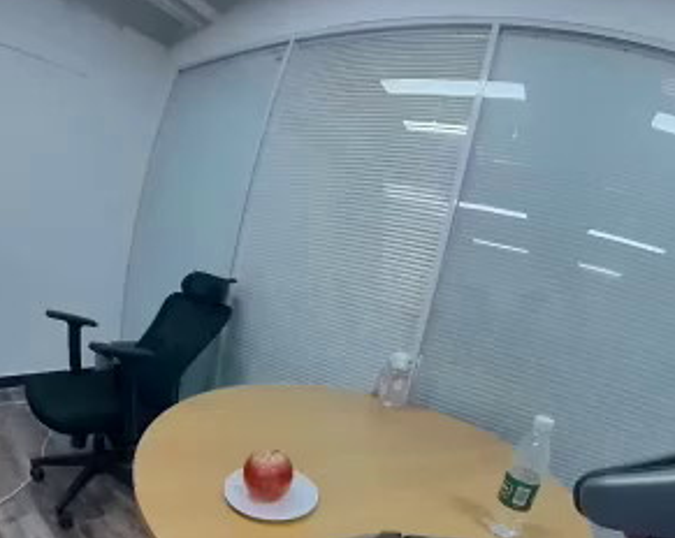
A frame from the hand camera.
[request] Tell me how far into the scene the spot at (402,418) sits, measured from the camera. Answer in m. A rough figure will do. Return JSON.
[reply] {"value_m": 0.97}
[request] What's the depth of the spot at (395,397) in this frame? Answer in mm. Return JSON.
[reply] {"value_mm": 1062}
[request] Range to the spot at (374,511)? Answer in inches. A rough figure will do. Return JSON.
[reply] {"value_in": 19}
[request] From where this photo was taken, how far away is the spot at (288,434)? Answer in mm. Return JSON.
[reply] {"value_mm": 720}
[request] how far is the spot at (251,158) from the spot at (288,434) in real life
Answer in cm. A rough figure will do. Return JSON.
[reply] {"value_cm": 162}
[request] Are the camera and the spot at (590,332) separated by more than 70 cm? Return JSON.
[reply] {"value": true}
